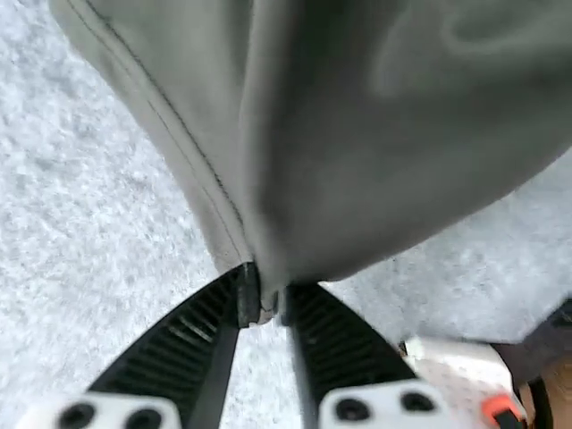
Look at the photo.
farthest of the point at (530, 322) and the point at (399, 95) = The point at (530, 322).
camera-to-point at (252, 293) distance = 126 mm.
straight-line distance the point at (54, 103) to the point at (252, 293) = 141 mm.
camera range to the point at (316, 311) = 108 mm.
